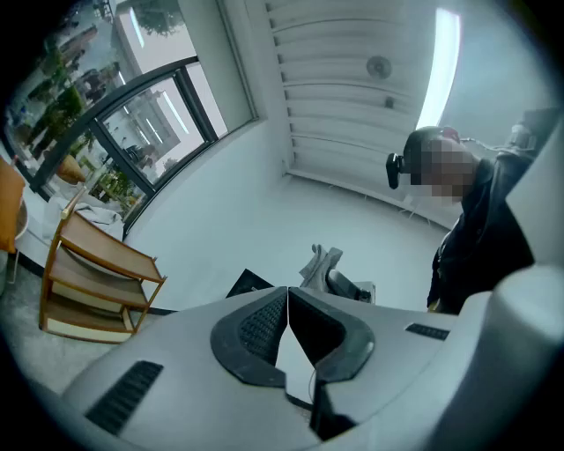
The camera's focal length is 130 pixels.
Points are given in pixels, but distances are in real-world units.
Q1. I'm wondering how far the spot at pixel (x=396, y=274) is from the spot at pixel (x=302, y=173). No need to be exact. Spell it out.
A1. One hundred ninety-three centimetres.

Q2. Range to the spot at pixel (x=263, y=173)? No need to be exact. Spell it out.
A2. One hundred seventy-seven centimetres.

Q3. Where along the depth axis is the spot at pixel (x=297, y=221), counting from the camera? No need to be exact. Spell it out.
A3. One hundred seventy-two centimetres.

Q4. How far are the spot at pixel (x=297, y=221) and the spot at pixel (x=289, y=192) from each other? No need to be exact. Spell it out.
A4. Fifty-four centimetres.

Q5. From the camera's point of view, is the spot at pixel (x=288, y=149) or the spot at pixel (x=396, y=274) farther away?
A5. The spot at pixel (x=288, y=149).

Q6. please estimate depth for the spot at pixel (x=302, y=173)
No need to be exact. Spell it out.
A6. Two hundred nine centimetres.

Q7. Along the viewing direction, how far away is the spot at pixel (x=289, y=192)? No need to be exact. Spell it out.
A7. Two hundred one centimetres.

Q8. Guess how far the spot at pixel (x=279, y=148) is from the lens. No need to be exact. Spell it out.
A8. One hundred eighty-two centimetres.

